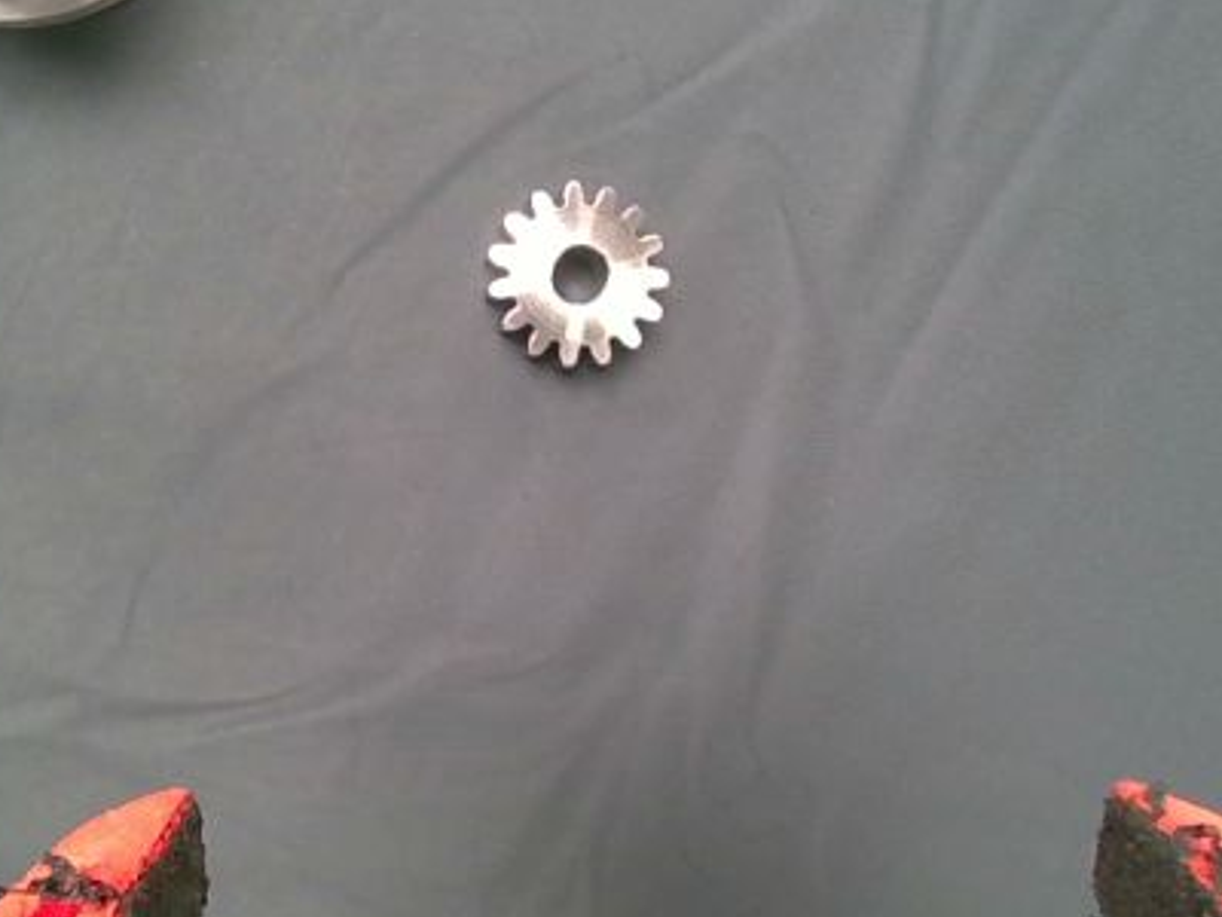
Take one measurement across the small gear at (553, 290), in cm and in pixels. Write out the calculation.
Actual size ≈ 4.7 cm
Opposite edges: (501, 324), (643, 233)
Apparent size = √((643 − 501)² + (324 − 233)²) = 169 px
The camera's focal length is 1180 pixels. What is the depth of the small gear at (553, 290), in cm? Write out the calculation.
Depth = focal length × actual size ÷ apparent size = 1180 × 4.7 ÷ 169 = 32.8 cm
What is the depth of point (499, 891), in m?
0.373
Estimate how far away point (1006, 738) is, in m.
0.387
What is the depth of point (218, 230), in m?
0.337
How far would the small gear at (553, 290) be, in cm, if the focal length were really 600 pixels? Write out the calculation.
Depth = focal length × actual size ÷ apparent size = 600 × 4.7 ÷ 169 = 16.7 cm
